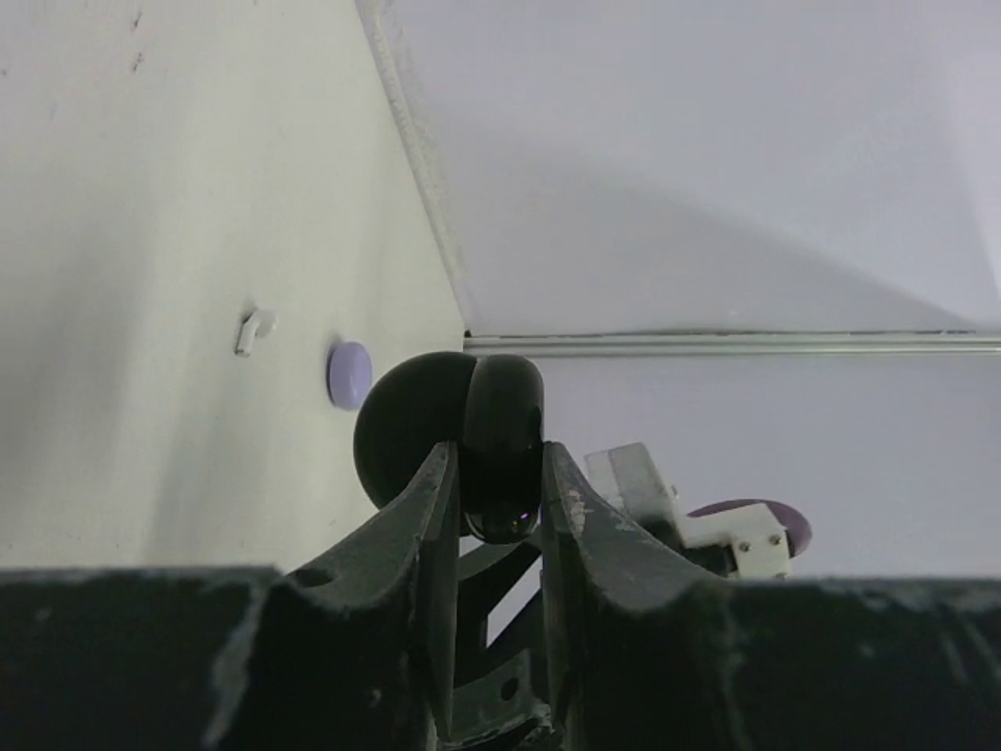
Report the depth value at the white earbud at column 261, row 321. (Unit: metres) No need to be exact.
0.31 m
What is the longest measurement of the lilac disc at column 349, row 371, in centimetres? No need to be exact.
5 cm
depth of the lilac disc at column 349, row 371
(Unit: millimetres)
418 mm
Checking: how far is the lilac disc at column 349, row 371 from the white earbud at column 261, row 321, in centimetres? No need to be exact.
11 cm
